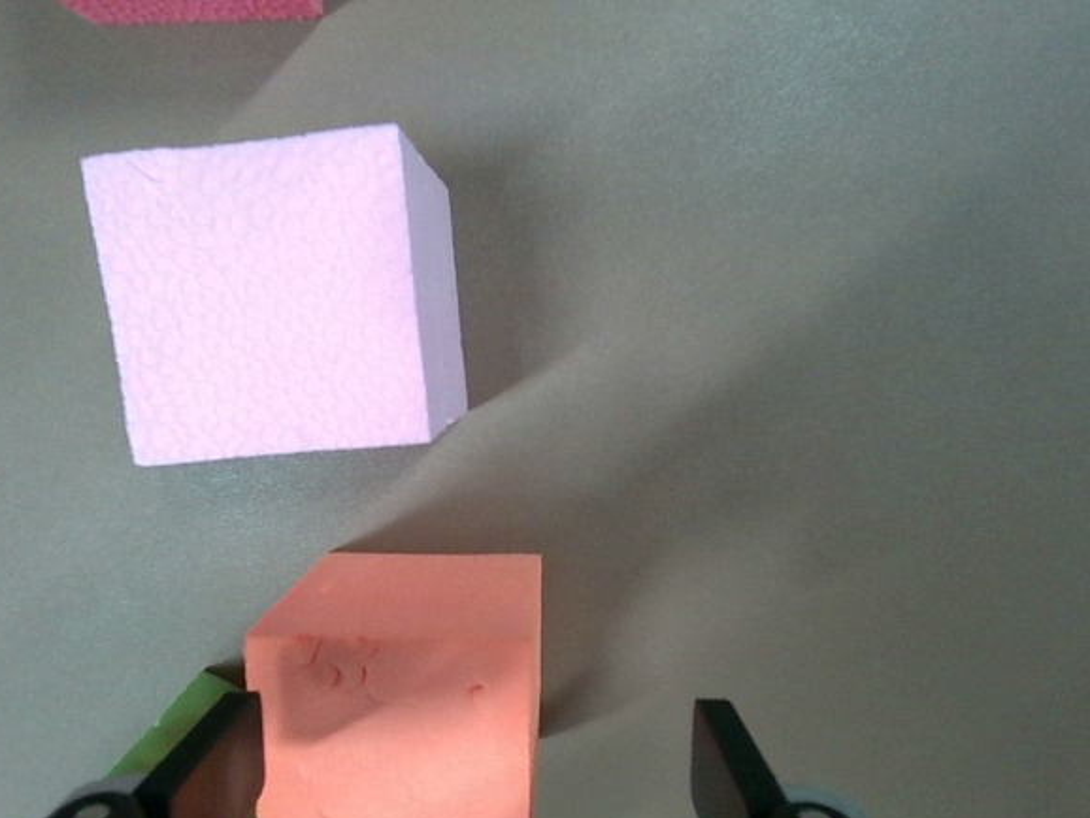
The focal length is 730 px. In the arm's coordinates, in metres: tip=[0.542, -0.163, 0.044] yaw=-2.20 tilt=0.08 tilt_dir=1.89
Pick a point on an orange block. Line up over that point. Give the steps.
Orange block: pixel (395, 664)
Going straight down, the gripper lands at: (478, 736)
Offset right in the image ≈ -0.016 m
Offset up in the image ≈ 0.020 m
Image right, in the arm's axes = (cos(yaw), sin(yaw)) = (cos(-2.20), sin(-2.20)) = (-0.589, -0.808)
Image up, in the arm's axes = (-sin(yaw), cos(yaw)) = (0.808, -0.589)
Move = offset right · image right + offset up · image up = -0.016 · (-0.589, -0.808) + 0.020 · (0.808, -0.589) = (0.026, 0.001) m
Goal = tip + move = (0.542, -0.163) + (0.026, 0.001) = (0.568, -0.162) m
Length of the move = √(0.026² + 0.001²) = 0.026 m
Already lined up (within 0.02 m)? 0.026 ≥ 0.02, so no
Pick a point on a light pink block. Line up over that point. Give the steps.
Light pink block: pixel (278, 272)
Going straight down, the gripper lands at: (478, 736)
Offset right in the image ≈ -0.034 m
Offset up in the image ≈ 0.100 m
Image right, in the arm's axes = (cos(yaw), sin(yaw)) = (cos(-2.20), sin(-2.20)) = (-0.589, -0.808)
Image up, in the arm's axes = (-sin(yaw), cos(yaw)) = (0.808, -0.589)
Move = offset right · image right + offset up · image up = -0.034 · (-0.589, -0.808) + 0.100 · (0.808, -0.589) = (0.101, -0.031) m
Goal = tip + move = (0.542, -0.163) + (0.101, -0.031) = (0.643, -0.194) m
Length of the move = √(0.101² + (-0.031)²) = 0.106 m
Already lined up (within 0.02 m)? 0.106 ≥ 0.02, so no
